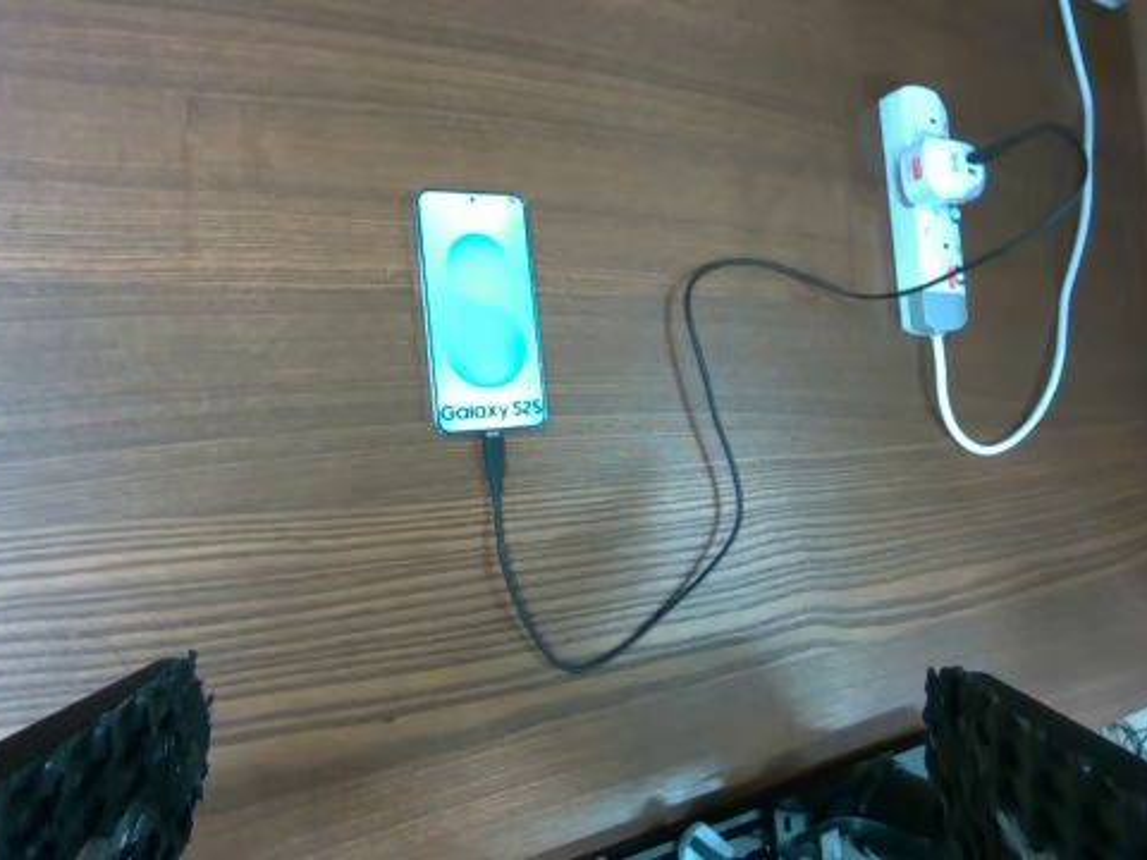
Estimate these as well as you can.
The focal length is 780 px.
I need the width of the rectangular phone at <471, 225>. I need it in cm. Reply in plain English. In reality, the rectangular phone at <471, 225> is 7.0 cm wide.
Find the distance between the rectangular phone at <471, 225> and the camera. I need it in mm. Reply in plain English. Relative to the camera, the rectangular phone at <471, 225> sits at a depth of 467 mm.
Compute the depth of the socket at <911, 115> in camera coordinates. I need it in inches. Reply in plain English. The socket at <911, 115> appears at a camera distance of 25.0 in.
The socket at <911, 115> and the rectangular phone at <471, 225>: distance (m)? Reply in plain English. The distance separating the socket at <911, 115> and the rectangular phone at <471, 225> is roughly 0.402 m.
